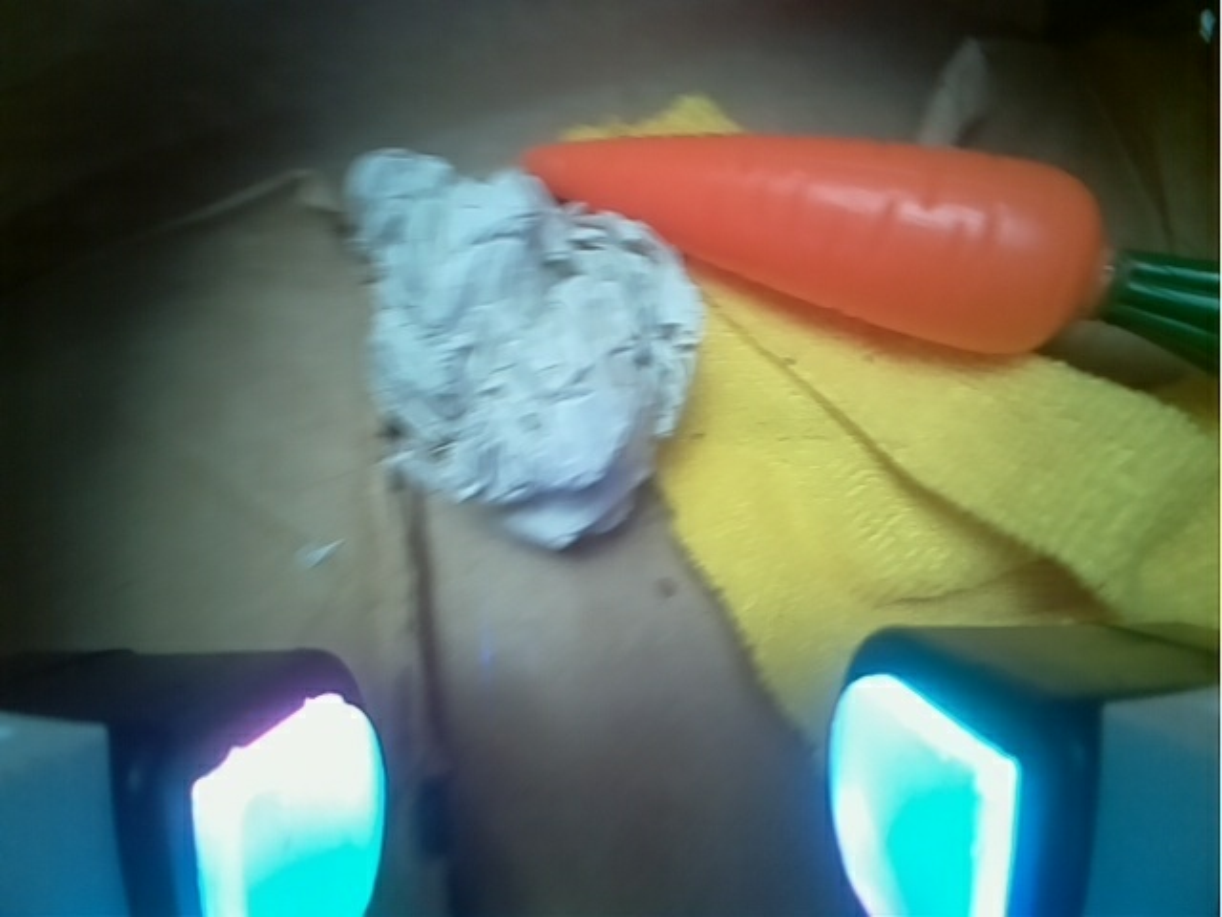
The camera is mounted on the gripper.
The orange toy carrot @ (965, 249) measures 25 mm across.
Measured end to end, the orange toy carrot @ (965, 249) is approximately 96 mm.
